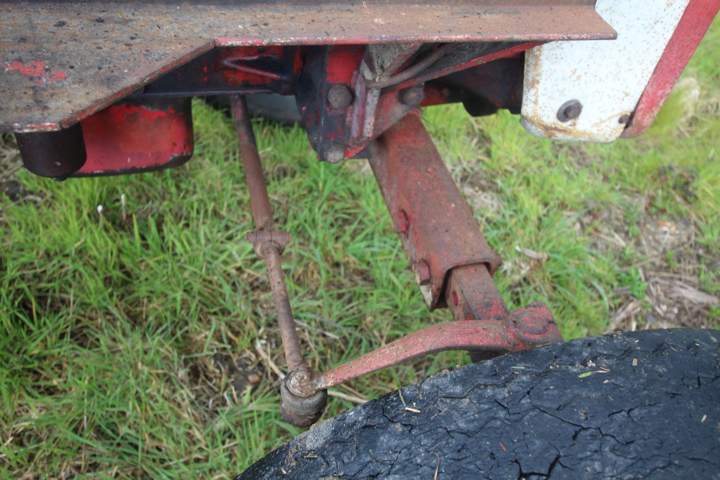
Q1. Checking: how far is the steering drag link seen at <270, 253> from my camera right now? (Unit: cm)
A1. 99.5

